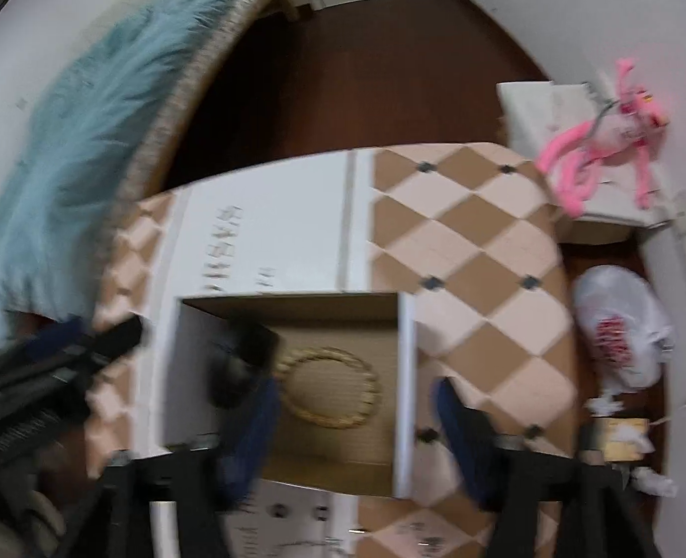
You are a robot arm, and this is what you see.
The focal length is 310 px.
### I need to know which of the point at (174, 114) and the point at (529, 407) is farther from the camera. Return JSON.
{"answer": "point at (174, 114)"}

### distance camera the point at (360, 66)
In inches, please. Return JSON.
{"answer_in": 43.0}

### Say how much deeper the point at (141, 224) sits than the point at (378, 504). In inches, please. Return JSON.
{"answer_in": 7.4}

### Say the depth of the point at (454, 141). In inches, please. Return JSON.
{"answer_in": 33.2}

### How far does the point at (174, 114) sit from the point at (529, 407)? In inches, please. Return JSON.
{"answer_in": 31.7}

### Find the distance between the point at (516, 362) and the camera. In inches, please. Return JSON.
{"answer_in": 8.0}

